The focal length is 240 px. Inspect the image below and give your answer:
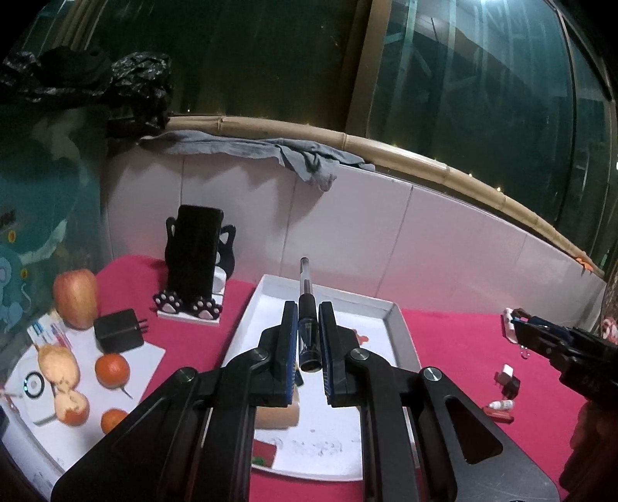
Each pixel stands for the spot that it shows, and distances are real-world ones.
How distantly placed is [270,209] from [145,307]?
263 mm

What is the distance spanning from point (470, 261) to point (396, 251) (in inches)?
7.80

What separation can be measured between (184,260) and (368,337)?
1.052 ft

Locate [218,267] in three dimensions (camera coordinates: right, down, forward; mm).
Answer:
(-146, 24, 381)

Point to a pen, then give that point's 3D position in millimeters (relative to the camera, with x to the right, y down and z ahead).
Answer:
(308, 328), at (1, 34, 104)

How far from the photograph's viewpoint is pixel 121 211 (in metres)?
0.372

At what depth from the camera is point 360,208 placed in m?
0.389

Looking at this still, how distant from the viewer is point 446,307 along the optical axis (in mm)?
483

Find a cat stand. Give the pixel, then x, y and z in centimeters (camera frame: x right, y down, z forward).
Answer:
(197, 263), at (-16.2, 1.5, 32.9)

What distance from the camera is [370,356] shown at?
0.249ft

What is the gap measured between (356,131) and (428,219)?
22.5 centimetres

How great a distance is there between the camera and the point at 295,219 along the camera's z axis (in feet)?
1.295

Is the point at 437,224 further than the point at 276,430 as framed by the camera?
Yes

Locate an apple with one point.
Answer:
(75,297)

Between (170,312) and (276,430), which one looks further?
(170,312)

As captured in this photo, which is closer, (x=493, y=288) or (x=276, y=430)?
(x=276, y=430)

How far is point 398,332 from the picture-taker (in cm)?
37.4

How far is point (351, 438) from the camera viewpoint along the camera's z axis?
0.209 m

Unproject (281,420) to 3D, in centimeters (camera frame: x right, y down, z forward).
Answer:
(-2.3, 16.2, 18.8)

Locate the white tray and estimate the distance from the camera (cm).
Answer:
[401,336], 35.9 cm

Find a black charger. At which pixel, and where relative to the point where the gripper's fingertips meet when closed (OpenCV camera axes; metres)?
[118,329], offset (-0.232, 0.061, 0.086)

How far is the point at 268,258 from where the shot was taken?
423 millimetres
